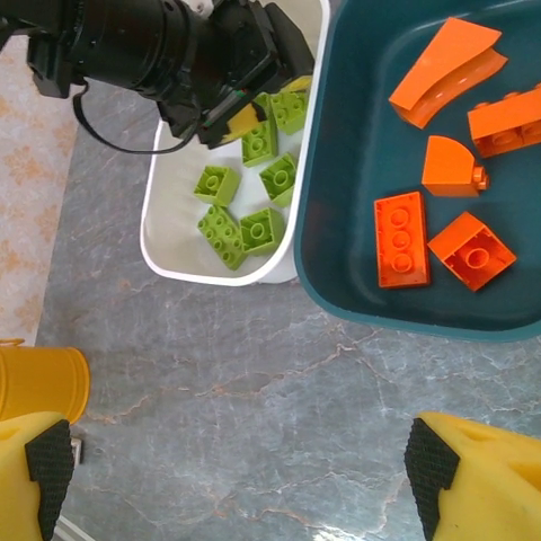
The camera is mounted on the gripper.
(1) Tell me if the orange lego seen at 459,59 is further right than the fingers. True or false?
Solution: True.
(2) The lime green lego seen at 218,225 within 21 centimetres of the fingers' ends? True or false?
Solution: False.
(3) how far ahead of the gripper tips is the orange lego seen at 459,59 along its axis
A rough figure will do. Don't use digits.
Solution: Twenty-four centimetres.
(4) Hand frame: the orange lego seen at 459,59's up/down offset from the tool axis? A rough figure will do. Don't use digits.
Solution: Up by seven centimetres.
